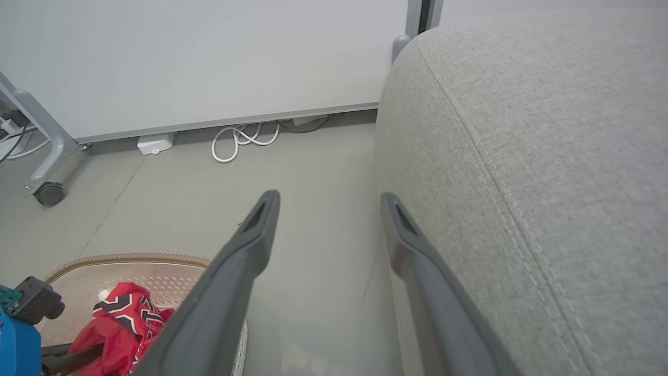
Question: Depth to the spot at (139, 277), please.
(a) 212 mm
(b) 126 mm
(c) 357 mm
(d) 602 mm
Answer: (c) 357 mm

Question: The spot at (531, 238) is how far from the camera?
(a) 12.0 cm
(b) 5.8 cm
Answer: (a) 12.0 cm

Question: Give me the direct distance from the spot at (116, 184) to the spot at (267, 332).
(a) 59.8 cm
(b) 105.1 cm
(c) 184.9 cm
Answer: (a) 59.8 cm

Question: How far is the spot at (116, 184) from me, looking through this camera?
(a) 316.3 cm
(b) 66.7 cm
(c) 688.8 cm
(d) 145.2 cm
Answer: (b) 66.7 cm

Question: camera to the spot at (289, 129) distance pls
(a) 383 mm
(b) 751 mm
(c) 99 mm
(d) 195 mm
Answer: (b) 751 mm

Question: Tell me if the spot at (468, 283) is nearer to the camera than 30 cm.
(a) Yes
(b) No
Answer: (a) Yes

